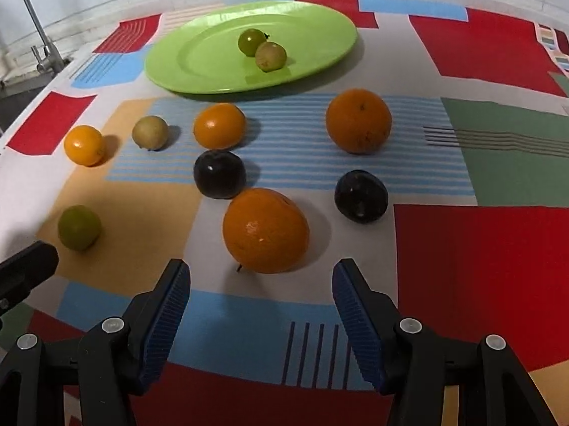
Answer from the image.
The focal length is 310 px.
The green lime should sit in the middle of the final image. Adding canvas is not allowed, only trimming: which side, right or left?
Right.
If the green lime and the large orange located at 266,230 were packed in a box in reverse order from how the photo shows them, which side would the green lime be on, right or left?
Right.
